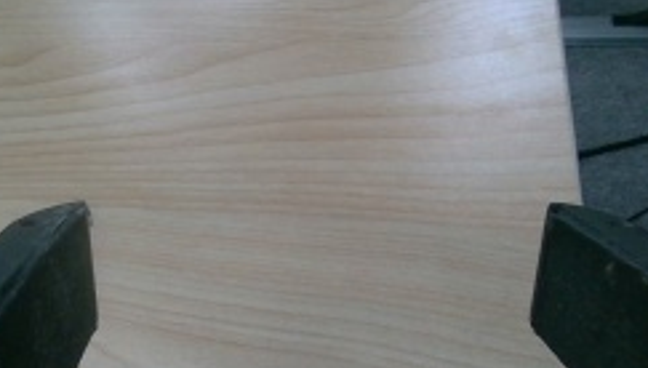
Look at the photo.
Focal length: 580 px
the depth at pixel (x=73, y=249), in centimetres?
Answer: About 9 cm from the camera.
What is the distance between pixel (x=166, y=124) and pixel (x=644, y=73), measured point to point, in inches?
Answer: My estimate is 53 in.
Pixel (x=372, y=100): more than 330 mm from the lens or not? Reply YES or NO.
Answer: NO
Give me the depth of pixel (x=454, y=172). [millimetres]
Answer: Close to 165 mm.
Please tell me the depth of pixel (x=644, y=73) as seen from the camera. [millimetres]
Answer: 1300 mm, roughly.
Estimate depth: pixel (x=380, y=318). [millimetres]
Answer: Looks like 136 mm.
